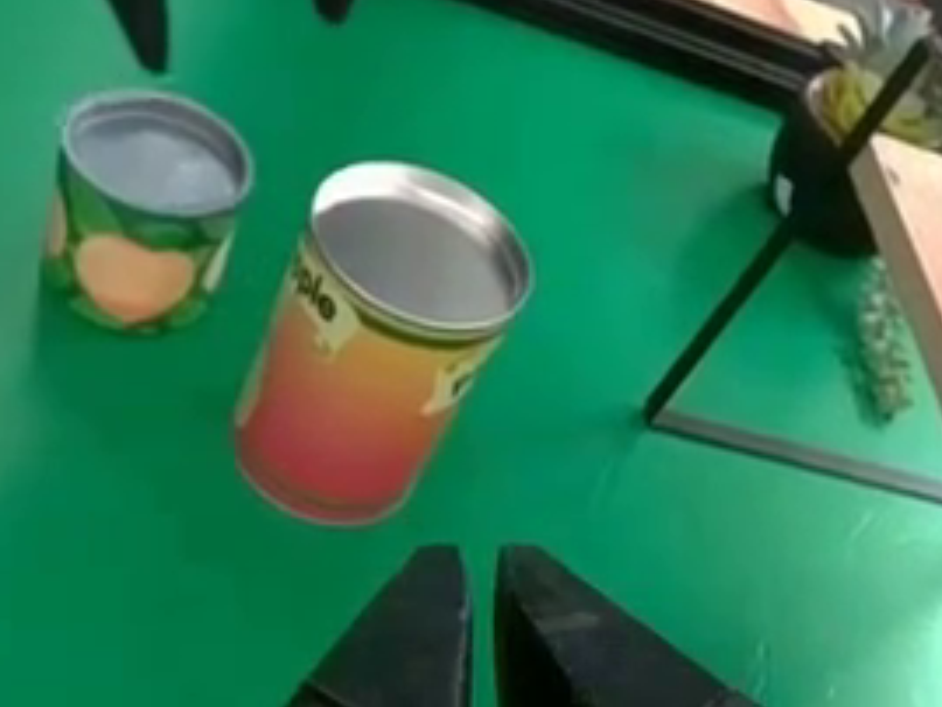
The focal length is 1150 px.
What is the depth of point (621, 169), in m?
0.597
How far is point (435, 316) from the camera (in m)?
0.320
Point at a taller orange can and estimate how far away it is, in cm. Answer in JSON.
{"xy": [386, 334], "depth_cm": 31.3}
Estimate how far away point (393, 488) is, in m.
0.371
